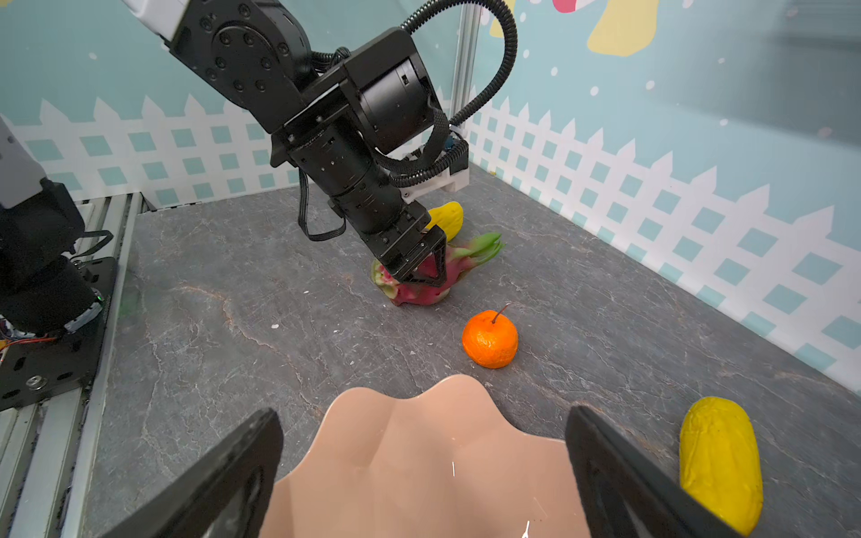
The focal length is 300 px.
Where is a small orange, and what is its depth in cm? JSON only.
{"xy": [489, 331], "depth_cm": 32.6}
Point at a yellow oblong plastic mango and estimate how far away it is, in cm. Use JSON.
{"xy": [719, 453], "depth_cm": 24.7}
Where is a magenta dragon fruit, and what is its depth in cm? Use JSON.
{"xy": [464, 258], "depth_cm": 39.5}
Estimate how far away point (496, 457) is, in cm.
23.8
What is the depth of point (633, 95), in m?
0.500
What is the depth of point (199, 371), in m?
0.311
